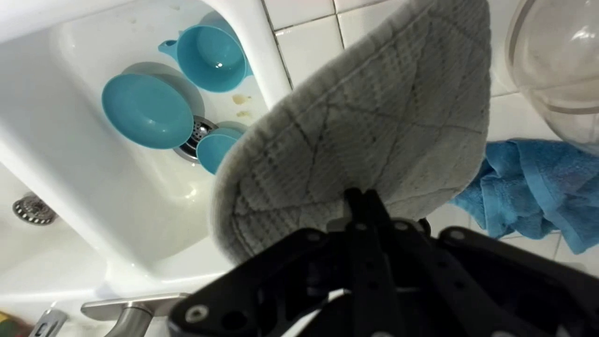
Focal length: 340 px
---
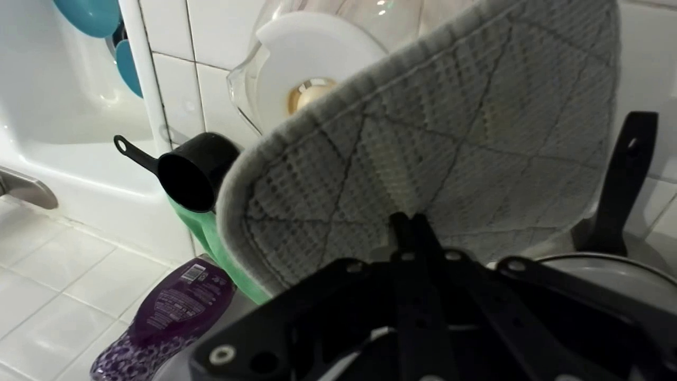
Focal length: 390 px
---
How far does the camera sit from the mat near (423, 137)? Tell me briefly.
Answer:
Roughly 0.141m from the viewpoint.
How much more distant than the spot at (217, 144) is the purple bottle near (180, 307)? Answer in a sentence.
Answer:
My estimate is 0.074m.
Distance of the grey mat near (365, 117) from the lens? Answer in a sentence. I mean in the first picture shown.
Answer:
Its depth is about 0.141m.
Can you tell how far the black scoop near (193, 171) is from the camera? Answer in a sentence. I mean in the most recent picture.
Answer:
The black scoop near (193, 171) sits about 0.440m away.
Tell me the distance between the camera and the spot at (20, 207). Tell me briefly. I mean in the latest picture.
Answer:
About 0.701m from the camera.
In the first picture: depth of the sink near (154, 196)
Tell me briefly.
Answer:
Maybe 0.686m.
